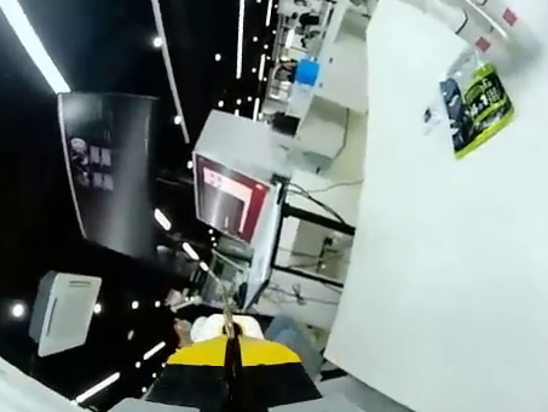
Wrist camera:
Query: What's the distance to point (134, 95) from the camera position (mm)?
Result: Roughly 517 millimetres
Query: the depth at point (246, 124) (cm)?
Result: Roughly 470.2 centimetres
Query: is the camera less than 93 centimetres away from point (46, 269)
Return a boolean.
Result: False
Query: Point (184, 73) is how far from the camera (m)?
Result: Roughly 3.407 metres
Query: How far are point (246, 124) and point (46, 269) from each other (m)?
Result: Roughly 4.070 metres
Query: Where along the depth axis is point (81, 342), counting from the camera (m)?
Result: Roughly 2.109 metres
